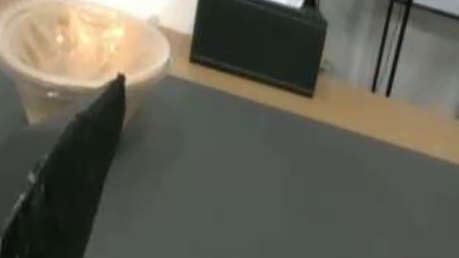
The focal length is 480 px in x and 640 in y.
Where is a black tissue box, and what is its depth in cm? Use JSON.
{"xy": [253, 37], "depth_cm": 70.8}
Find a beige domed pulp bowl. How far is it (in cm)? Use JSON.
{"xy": [60, 47], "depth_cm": 48.1}
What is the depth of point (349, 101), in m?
0.76
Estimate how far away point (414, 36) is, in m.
2.91
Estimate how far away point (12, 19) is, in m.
0.41
